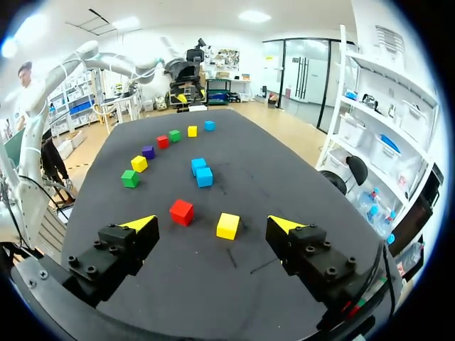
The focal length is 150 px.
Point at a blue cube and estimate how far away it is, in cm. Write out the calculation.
Pixel: (204, 177)
Edges: (202, 167), (206, 186)
Span in pixels = sqrt((206 - 202)^2 + (186 - 167)^2) = 19 px
Physical span ≈ 4.0 cm
Distance = focal length * physical span / span in pixels = 150 * 4.0 / 19 = 31.6 cm
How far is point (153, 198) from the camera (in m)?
0.291
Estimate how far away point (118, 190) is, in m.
0.300
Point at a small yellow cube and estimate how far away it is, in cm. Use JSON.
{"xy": [193, 128], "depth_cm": 52.2}
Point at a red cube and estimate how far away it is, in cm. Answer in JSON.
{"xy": [182, 212], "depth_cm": 23.2}
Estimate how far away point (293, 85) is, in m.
3.319
